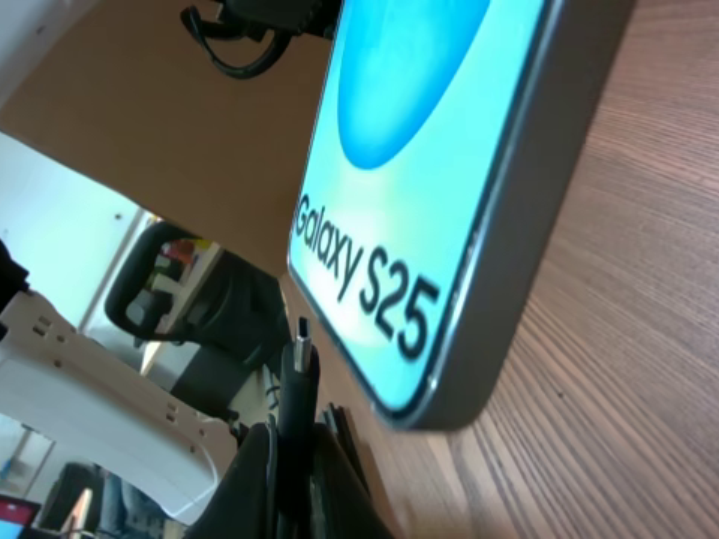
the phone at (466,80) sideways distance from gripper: 17 mm to the right
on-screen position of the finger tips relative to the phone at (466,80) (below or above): below
